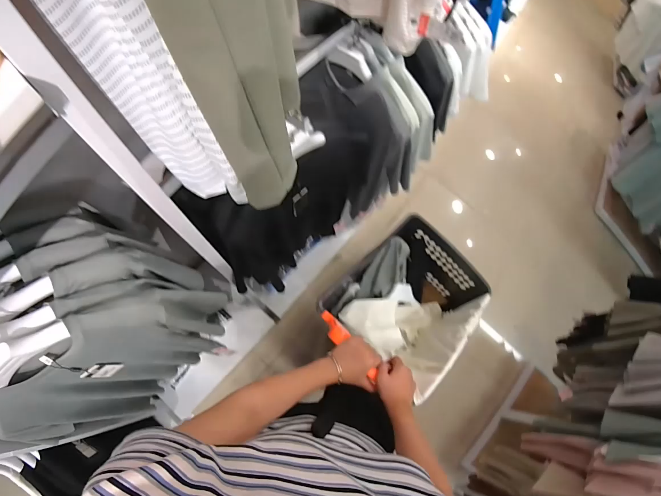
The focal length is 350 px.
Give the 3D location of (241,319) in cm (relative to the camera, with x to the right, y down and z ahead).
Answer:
(-35.8, 29.4, 139.0)

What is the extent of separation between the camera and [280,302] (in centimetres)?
143.0

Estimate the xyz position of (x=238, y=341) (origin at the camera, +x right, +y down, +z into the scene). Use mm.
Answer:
(-365, 385, 1365)

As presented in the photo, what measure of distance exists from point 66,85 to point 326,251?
1.34m

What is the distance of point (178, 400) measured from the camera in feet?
4.18

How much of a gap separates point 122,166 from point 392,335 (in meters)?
0.93

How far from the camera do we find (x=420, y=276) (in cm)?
122.7

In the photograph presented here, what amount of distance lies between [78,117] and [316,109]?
74.0 centimetres

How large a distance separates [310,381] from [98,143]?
1.536ft

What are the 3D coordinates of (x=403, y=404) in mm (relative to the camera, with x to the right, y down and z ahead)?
(136, 269, 566)

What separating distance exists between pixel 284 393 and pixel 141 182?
1.156 ft

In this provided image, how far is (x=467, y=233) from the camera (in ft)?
17.89

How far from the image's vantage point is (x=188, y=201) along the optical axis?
0.76 metres

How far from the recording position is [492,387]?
140.0cm

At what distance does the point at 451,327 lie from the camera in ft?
3.49

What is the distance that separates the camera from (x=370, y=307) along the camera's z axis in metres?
1.06

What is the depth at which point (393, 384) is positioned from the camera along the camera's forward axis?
1.970ft
